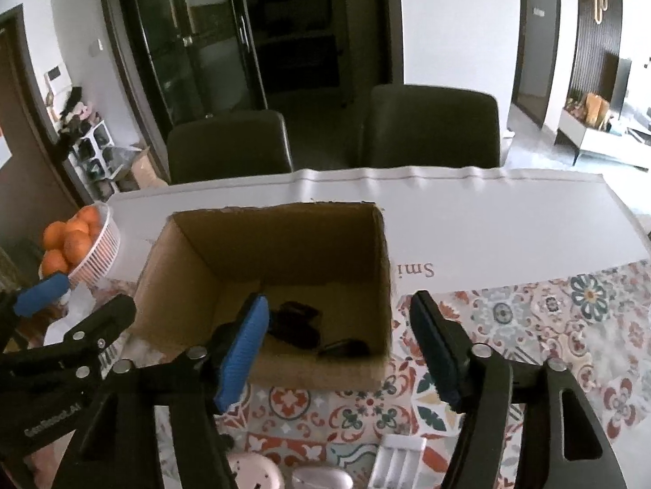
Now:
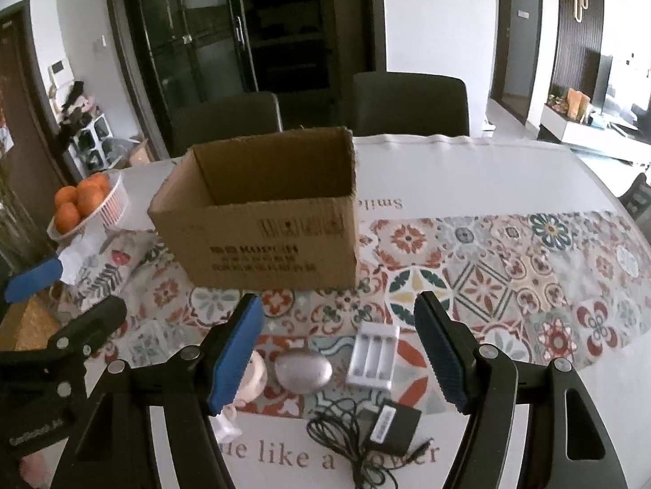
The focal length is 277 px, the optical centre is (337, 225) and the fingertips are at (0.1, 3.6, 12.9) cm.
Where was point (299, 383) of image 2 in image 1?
out of view
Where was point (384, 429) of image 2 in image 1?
out of view
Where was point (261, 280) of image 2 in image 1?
[271, 374]
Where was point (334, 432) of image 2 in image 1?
out of view
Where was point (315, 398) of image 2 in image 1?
out of view
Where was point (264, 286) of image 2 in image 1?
[274, 382]
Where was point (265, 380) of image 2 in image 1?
out of view
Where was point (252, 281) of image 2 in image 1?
[261, 375]
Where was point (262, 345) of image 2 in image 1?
[275, 448]
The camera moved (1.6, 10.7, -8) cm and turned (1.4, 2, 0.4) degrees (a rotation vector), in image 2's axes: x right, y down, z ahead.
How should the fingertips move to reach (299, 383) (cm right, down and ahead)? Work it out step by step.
Match in image 1: out of view, so can't triangulate
Depth ~ 23.8 cm
Right of the camera ~ -3.7 cm
Down from the camera ~ 15.5 cm
From the fingertips = (right, down, depth) - fingertips = (-3.7, 15.5, 23.8) - (0.1, 3.6, 12.9) = (-3.8, 11.9, 10.9) cm
Would the fingertips close on that exact spot? no
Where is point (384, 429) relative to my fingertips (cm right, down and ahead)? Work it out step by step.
Match in image 1: out of view, so can't triangulate
Depth ~ 19.3 cm
Right of the camera ~ 4.1 cm
Down from the camera ~ 18.0 cm
From the fingertips = (right, down, depth) - fingertips = (4.1, 18.0, 19.3) - (0.1, 3.6, 12.9) = (4.0, 14.4, 6.4) cm
Would the fingertips close on that exact spot? no
